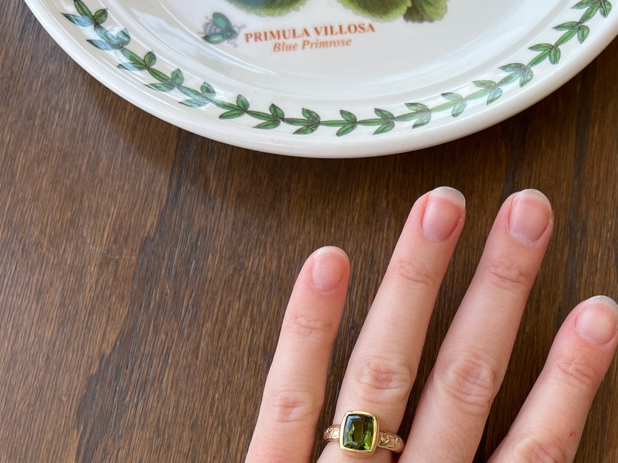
<question>How much does the gold ring measure along its longest side in millimetres?</question>
<answer>Lengthwise, the gold ring comes in at around 20 mm.</answer>
<question>Could you estimate how far the gold ring is from the camera in millimetres?</question>
<answer>In this image, the depth of the gold ring is roughly 262 mm.</answer>
